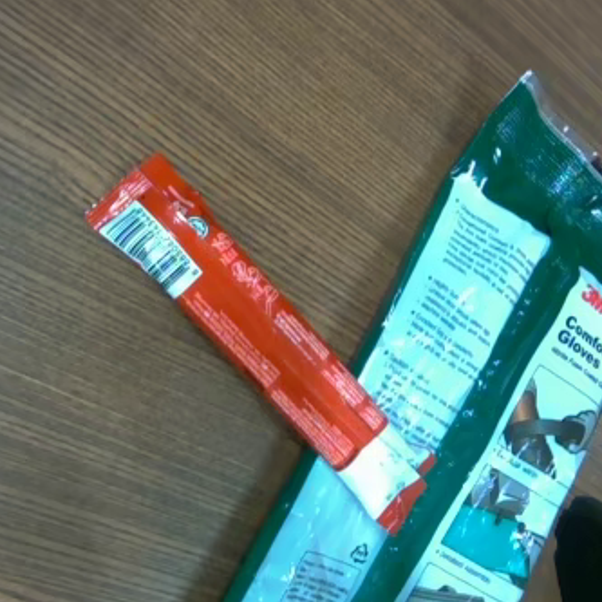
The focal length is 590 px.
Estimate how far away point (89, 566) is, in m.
0.201
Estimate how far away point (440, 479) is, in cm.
23.4
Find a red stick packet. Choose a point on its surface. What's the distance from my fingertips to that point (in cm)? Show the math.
Where the fingertips would meet: pixel (253, 532), depth: about 9.5 cm
Red stick packet: pixel (150, 216), depth: about 19.3 cm
Ahead = object depth - fingertip depth = 19.3 - 9.5 = 9.8 cm
Right of the fingertips: about -3.5 cm
Down from the fingertips: about -6.9 cm
Distance = sqrt(ahead^2 + right^2 + down^2) = sqrt(9.8^2 + (-3.5)^2 + (-6.9)^2) = 12.5 cm
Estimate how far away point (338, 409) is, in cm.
21.2
